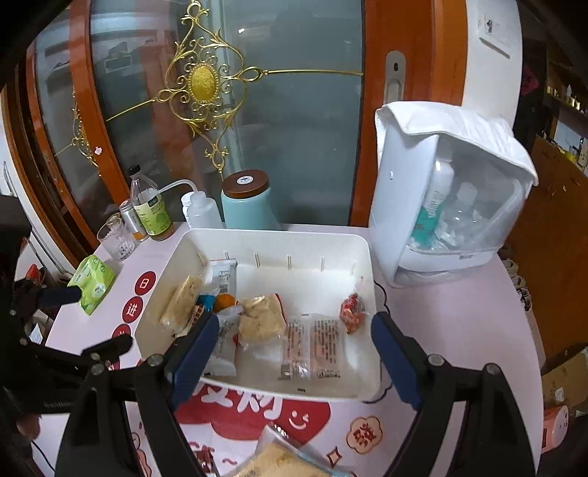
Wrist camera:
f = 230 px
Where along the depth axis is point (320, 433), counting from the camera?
8.9 inches.
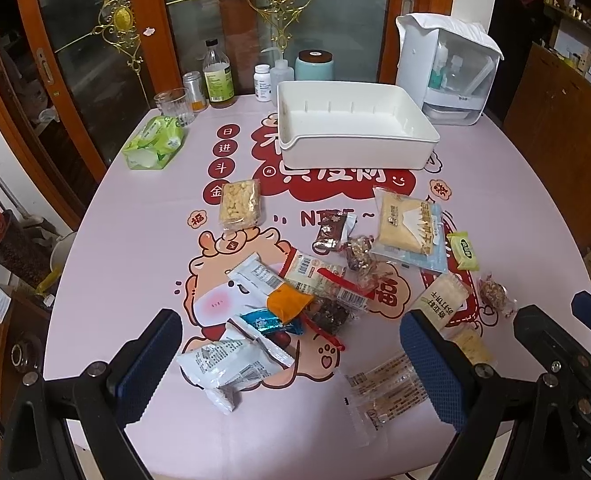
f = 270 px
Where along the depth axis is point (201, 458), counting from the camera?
9.7 inches.
